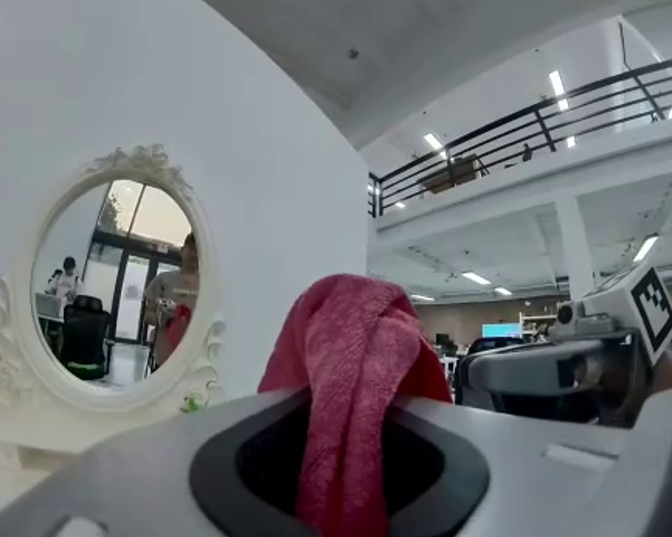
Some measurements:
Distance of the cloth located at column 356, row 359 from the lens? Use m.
Close to 0.09 meters.

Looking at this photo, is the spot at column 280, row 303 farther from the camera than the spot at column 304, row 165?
no

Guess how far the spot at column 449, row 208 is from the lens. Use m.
It's about 2.80 meters away.

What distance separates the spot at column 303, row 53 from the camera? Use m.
Around 3.51 meters.

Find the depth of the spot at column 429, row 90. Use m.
It's 3.60 meters away.

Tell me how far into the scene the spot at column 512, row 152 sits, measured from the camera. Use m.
The camera is 2.59 meters from the spot at column 512, row 152.

